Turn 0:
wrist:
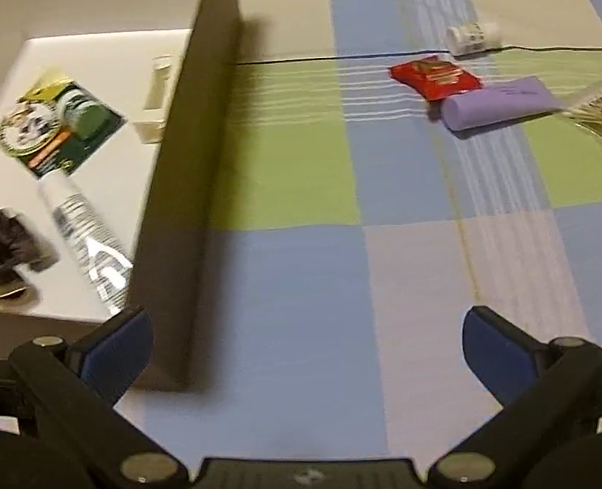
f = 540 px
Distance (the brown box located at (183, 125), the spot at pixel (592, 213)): 30 cm.
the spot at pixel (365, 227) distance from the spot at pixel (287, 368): 11 cm.
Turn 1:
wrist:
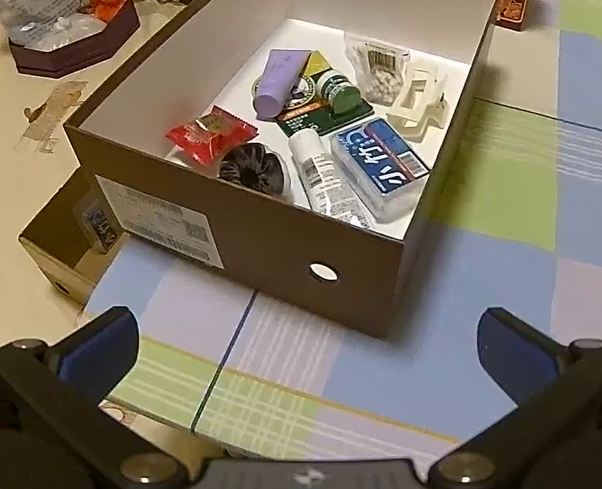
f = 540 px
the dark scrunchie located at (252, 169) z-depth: 43 cm.
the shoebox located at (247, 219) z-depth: 33 cm.
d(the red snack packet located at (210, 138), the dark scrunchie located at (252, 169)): 6 cm.
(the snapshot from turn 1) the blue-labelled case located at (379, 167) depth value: 43 cm.
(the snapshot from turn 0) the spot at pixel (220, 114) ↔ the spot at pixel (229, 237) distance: 10 cm.
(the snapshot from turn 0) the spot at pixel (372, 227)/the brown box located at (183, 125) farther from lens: The spot at pixel (372, 227).
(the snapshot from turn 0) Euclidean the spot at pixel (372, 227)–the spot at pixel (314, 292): 6 cm.
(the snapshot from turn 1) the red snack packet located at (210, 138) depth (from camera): 46 cm.
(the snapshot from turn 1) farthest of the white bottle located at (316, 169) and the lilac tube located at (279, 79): The lilac tube.
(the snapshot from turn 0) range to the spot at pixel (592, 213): 37 cm.
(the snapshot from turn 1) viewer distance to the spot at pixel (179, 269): 42 cm.
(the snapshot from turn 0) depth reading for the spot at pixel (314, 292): 36 cm.
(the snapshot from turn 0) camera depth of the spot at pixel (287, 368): 33 cm.
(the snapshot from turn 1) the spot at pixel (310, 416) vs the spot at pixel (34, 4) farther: The spot at pixel (34, 4).
